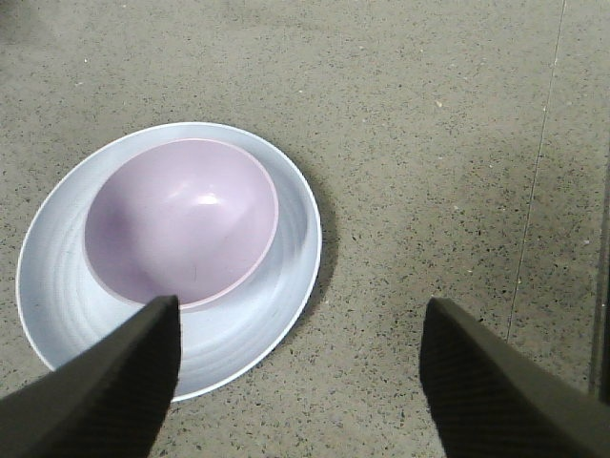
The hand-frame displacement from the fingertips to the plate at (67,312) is 168 mm to the left, 116 mm down and 192 mm forward.
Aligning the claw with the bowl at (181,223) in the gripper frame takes 95 mm to the left and 70 mm down.
